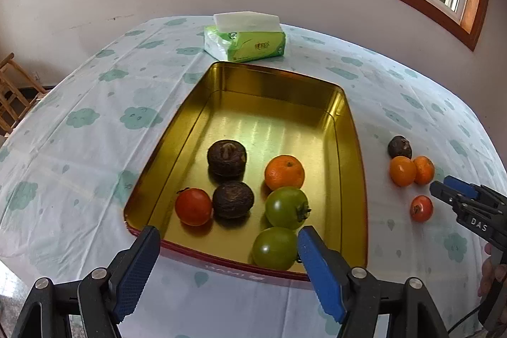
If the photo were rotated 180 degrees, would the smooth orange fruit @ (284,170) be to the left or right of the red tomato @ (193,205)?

Left

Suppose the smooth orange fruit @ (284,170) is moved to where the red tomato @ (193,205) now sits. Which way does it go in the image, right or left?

Left

